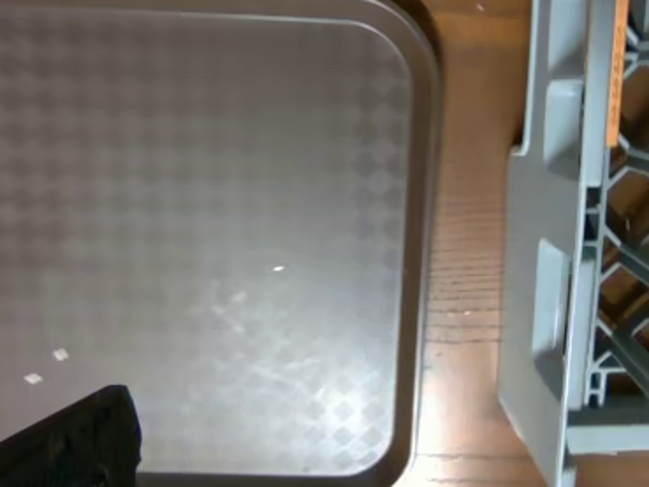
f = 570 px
Input: Could you estimate how far the dark brown serving tray located at (125, 190) is from the camera? Answer in mm. A rough figure will do. Format: JSON
Output: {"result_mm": 329}
Input: Tell which is farther away: the grey rack located at (565, 227) or the spot at pixel (598, 7). Format: JSON
Output: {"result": "grey rack located at (565, 227)"}
Input: I'm wondering how far the grey rack located at (565, 227) is from the dark brown serving tray located at (125, 190). Answer in mm. A rough figure will do. Format: JSON
Output: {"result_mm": 233}
Input: Not the pixel distance, the real one: how far is the spot at pixel (138, 364) from the spot at pixel (452, 389)? Answer in mm. A rough figure will do. Format: JSON
Output: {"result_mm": 189}
Input: How far does the camera sit from the spot at pixel (189, 104)? Answer in mm. A rough figure will do. Format: JSON
Output: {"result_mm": 313}
Input: what is distance between the spot at pixel (189, 104) and the spot at pixel (160, 268)
Answer in mm. A rough figure will do. Format: JSON
Output: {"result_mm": 94}
Input: what depth is the spot at pixel (313, 452) at
Answer in mm. A rough figure will do. Format: JSON
Output: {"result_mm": 364}
